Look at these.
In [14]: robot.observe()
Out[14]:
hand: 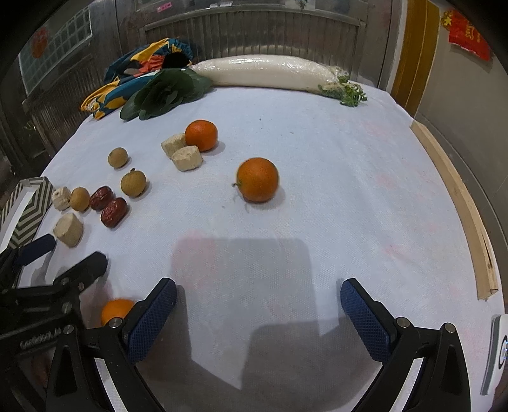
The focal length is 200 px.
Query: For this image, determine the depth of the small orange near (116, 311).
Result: 79 millimeters
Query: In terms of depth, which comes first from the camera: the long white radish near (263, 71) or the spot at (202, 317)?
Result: the spot at (202, 317)
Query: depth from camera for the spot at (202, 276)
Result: 117 millimeters
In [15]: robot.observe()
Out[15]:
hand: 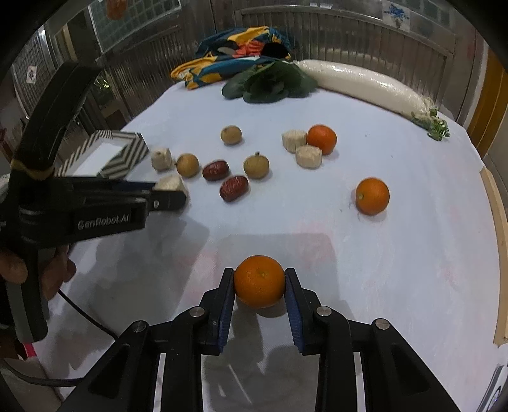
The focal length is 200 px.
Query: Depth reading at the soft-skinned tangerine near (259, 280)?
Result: 106 millimeters
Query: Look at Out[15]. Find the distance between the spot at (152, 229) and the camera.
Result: 175 millimeters
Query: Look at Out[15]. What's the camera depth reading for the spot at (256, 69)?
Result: 298 millimeters
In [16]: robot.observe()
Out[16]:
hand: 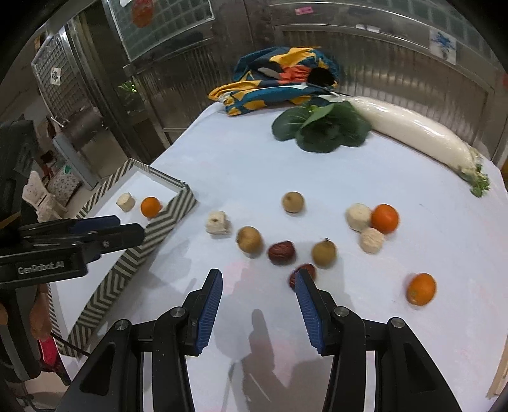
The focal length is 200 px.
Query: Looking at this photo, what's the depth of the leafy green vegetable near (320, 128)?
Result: 288 millimeters
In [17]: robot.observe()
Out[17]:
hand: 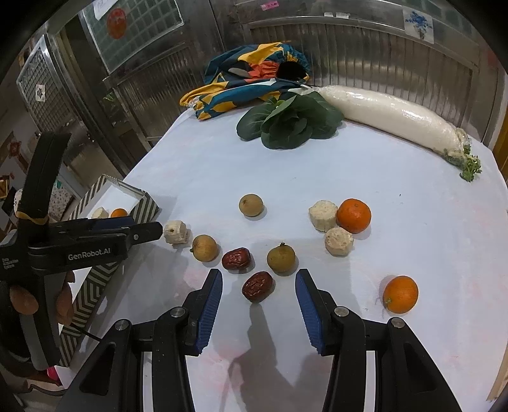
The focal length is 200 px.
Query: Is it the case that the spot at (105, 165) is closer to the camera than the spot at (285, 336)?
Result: no
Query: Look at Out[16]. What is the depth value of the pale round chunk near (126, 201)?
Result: 281 millimeters
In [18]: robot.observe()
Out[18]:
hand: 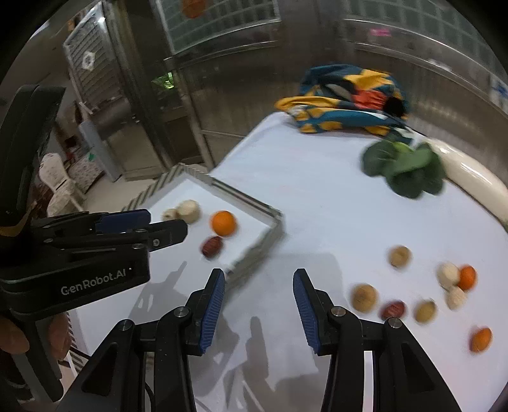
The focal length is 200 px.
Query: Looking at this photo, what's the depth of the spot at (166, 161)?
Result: 1782 millimeters
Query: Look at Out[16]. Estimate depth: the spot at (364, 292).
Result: 161 millimeters
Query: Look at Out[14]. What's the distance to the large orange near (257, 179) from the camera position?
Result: 126 millimeters
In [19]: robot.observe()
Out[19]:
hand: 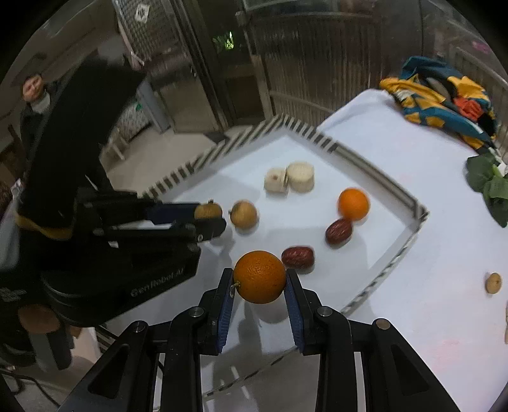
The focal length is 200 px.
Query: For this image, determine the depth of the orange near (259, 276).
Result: 102 millimeters
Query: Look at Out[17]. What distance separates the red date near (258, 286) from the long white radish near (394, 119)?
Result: 318 millimeters
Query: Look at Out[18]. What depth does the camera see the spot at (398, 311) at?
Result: 135 millimeters
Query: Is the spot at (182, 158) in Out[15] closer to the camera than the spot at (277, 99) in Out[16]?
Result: yes
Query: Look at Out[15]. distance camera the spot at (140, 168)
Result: 232 millimeters
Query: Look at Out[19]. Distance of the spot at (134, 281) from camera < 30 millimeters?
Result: no
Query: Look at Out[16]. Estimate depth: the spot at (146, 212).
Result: 251 millimeters
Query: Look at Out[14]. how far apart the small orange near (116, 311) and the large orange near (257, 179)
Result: 118 millimeters
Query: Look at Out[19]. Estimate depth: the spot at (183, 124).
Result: 1962 millimeters
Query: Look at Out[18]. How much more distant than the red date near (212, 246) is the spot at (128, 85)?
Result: 857 millimeters
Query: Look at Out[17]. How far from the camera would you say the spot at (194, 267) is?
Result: 197 millimeters
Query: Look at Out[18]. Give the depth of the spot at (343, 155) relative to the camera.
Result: 311 millimeters
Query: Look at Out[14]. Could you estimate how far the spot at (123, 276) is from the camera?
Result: 115 millimeters
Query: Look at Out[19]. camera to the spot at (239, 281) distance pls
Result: 106 millimeters
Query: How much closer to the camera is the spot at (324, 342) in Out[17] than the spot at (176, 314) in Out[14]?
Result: 40 millimeters
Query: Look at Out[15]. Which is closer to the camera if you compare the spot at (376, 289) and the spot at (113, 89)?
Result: the spot at (376, 289)
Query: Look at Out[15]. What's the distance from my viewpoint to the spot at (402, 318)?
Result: 108 millimeters
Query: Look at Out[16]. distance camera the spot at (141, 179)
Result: 338 millimeters
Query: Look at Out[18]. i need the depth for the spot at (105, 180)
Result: 2262 millimeters
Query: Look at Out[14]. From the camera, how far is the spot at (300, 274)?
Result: 117 millimeters
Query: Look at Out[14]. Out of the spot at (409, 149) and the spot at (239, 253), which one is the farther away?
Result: the spot at (409, 149)
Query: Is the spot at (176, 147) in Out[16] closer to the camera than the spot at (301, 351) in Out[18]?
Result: no
